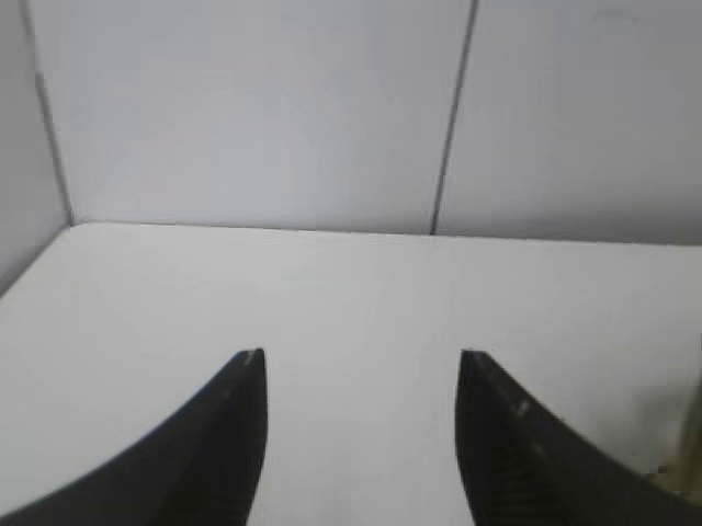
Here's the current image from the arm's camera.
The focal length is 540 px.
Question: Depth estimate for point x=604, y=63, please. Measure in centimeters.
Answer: 52.0 centimeters.

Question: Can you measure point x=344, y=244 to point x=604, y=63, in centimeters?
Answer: They're about 30.8 centimeters apart.

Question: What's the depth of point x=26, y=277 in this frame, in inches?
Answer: About 19.8 inches from the camera.

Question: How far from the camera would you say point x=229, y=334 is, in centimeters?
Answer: It's roughly 44.4 centimeters from the lens.

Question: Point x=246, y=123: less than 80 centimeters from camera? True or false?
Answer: true

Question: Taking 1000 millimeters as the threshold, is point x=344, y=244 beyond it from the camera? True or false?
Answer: false

